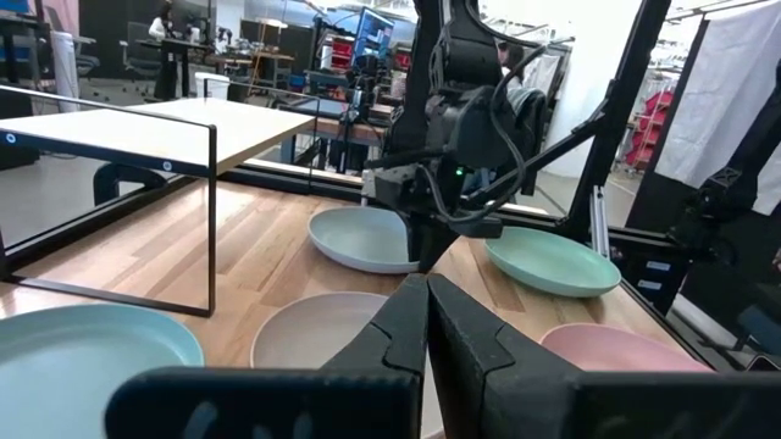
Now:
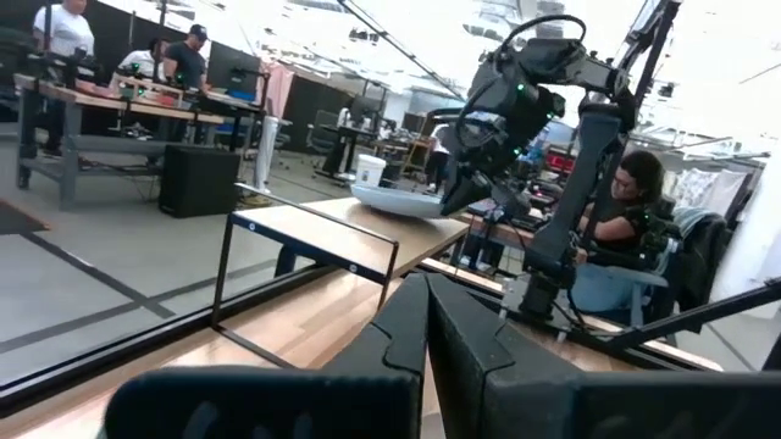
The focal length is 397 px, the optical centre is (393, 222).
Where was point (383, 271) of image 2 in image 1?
[205, 162]
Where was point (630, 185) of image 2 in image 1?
hidden
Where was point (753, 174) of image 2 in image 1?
[564, 57]
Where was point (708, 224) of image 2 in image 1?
[533, 101]
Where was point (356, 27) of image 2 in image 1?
out of view
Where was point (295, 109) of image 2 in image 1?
[93, 20]
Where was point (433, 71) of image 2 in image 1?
out of view
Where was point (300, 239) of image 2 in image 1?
[89, 144]
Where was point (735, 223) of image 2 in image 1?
[554, 102]
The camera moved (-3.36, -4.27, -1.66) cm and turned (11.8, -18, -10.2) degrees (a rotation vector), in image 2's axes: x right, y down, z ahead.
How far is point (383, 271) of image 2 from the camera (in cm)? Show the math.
Match in image 1: (205, 162)
Lens distortion: small
Without the rotation = (205, 162) rotated by (-11.8, 18, 10.2) degrees = (348, 227)
Parallax in y = 227 - 271 = -44 px
Pixels from centre = 227 - 222 = 5 px
Depth = (focal length * move down - pixels from centre * move ahead) / parallax = (397 * (-4.27) - 5 * (-1.66)) / (-44) = (-1695.19 - (-8.3)) / (-44) = -1686.89 / (-44) = 38.3 cm
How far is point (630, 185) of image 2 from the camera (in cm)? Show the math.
Match in image 1: hidden, so can't triangulate
Estimated depth ≈ 170.1 cm
